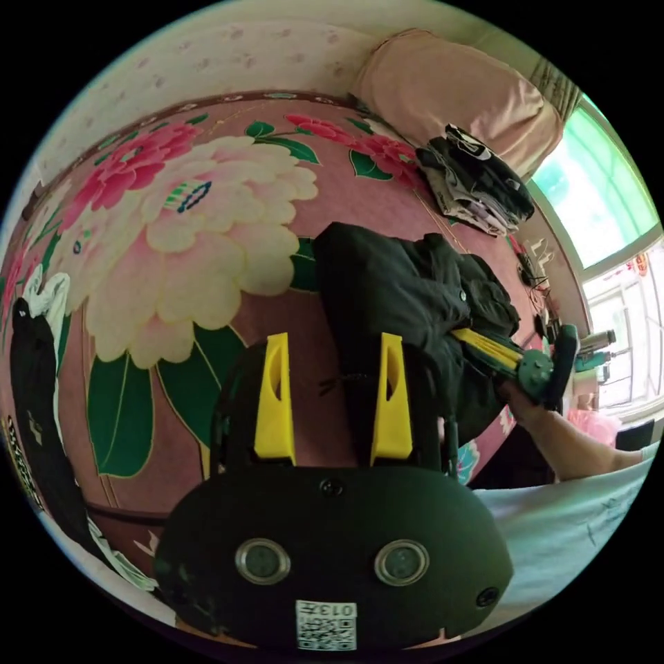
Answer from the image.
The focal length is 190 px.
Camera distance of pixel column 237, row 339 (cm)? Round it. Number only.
23
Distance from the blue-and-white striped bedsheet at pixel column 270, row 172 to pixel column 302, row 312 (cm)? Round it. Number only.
Blue-and-white striped bedsheet not visible.
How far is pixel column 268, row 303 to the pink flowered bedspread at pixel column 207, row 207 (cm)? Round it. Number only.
24
